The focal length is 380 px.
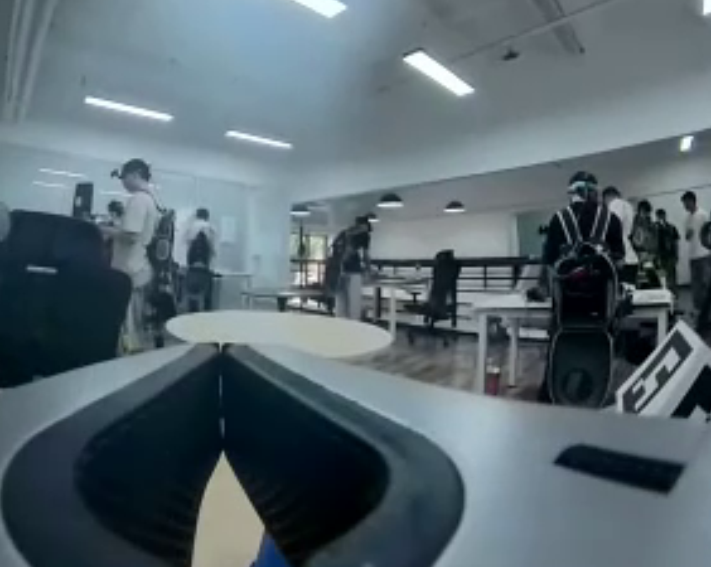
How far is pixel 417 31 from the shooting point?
3842 mm

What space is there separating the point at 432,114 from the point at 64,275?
208.87 inches

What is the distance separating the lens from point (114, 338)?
3.509 ft

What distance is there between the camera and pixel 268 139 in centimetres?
552.2

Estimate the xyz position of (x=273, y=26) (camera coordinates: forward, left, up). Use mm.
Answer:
(3520, 770, 2823)

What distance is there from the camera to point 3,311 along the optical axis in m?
0.856

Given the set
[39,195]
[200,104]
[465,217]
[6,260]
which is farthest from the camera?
[465,217]

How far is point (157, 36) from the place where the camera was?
335.2 cm

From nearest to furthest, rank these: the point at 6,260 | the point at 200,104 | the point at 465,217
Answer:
1. the point at 6,260
2. the point at 200,104
3. the point at 465,217

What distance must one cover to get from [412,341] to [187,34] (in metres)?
4.879

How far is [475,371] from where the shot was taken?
4.052m

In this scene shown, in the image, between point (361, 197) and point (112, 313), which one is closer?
point (112, 313)

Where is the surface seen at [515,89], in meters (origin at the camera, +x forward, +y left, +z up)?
(4.605, -2.208, 2.315)

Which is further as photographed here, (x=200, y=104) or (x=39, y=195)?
(x=200, y=104)

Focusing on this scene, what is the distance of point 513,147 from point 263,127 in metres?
3.619

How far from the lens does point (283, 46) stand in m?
3.955

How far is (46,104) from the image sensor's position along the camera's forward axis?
3440 mm

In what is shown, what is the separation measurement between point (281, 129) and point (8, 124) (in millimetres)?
4092

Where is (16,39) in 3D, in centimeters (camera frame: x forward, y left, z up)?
(173.3, 258.5, 178.7)

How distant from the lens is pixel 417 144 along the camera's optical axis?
17.798 ft

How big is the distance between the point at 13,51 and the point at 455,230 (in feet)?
20.148

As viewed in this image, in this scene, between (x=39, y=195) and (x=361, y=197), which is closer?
(x=39, y=195)

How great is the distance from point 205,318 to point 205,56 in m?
3.891
